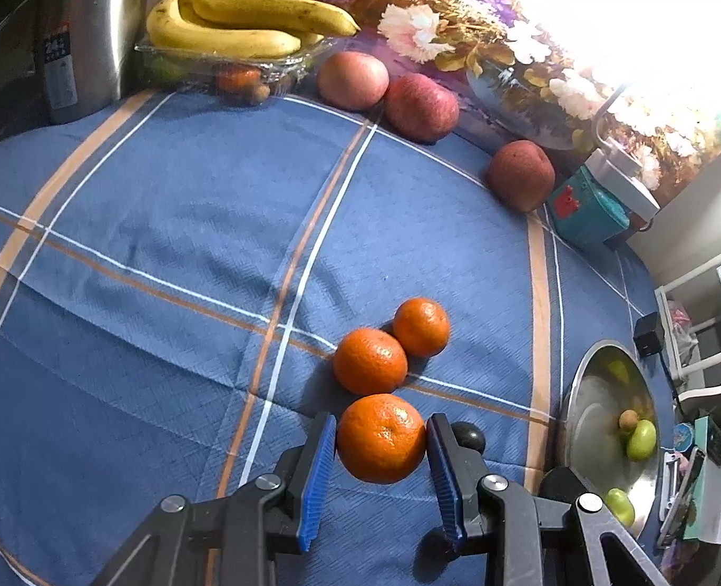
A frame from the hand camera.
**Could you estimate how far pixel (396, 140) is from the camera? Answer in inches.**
Looks like 12.0 inches.

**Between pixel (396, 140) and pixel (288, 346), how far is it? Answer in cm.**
Approximately 23.7 centimeters.

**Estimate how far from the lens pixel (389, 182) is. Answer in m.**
Close to 0.269 meters.

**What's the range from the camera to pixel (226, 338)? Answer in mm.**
169 millimeters.

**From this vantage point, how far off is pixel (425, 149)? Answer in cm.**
Its depth is about 31.5 centimeters.

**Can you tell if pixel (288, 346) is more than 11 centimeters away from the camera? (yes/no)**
Yes.

